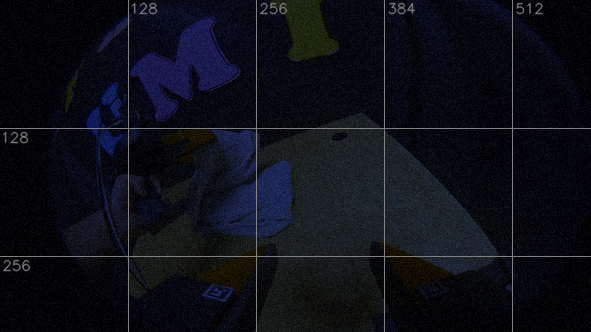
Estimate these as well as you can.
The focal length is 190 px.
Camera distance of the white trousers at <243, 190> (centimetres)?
About 48 cm
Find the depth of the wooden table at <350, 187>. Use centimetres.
About 39 cm
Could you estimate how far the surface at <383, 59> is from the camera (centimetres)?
About 48 cm
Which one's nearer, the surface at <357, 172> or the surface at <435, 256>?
The surface at <435, 256>
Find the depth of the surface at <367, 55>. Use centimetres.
About 48 cm
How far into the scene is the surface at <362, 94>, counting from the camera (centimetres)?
About 61 cm
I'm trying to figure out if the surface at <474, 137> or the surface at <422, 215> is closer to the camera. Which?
The surface at <422, 215>
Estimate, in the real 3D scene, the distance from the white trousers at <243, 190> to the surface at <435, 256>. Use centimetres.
About 46 cm
